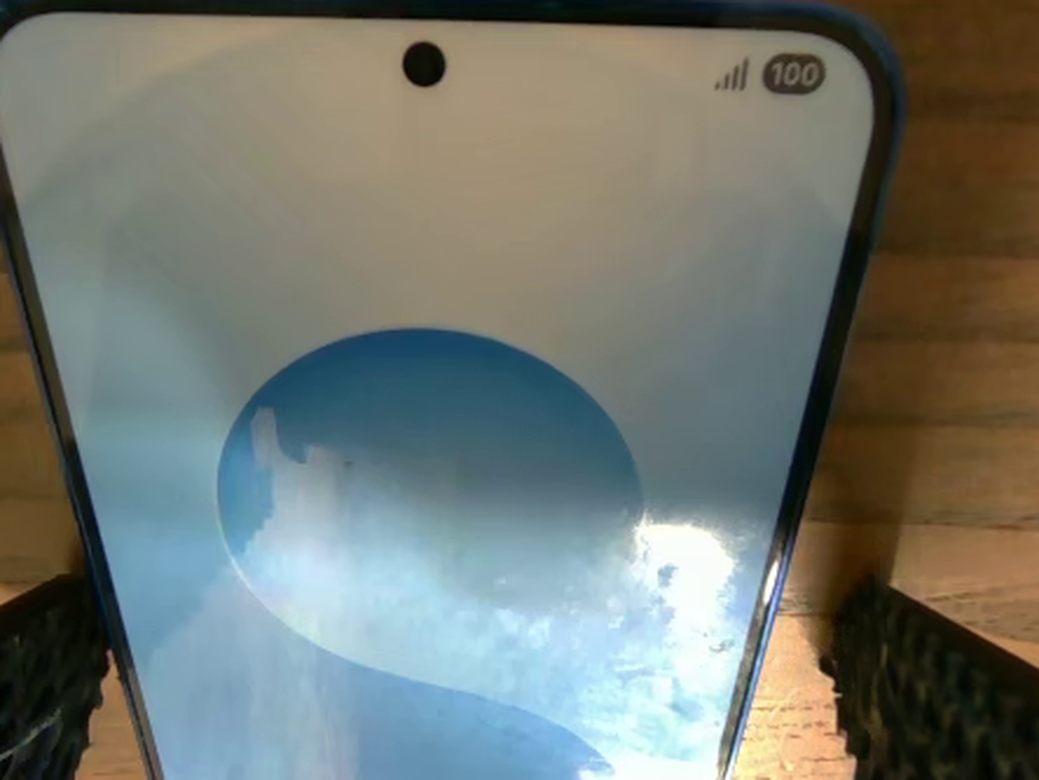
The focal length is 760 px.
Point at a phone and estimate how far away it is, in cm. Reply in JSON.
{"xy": [436, 237], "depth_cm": 6.9}
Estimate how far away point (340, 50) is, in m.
0.063
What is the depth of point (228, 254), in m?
0.071
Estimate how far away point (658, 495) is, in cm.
8.2
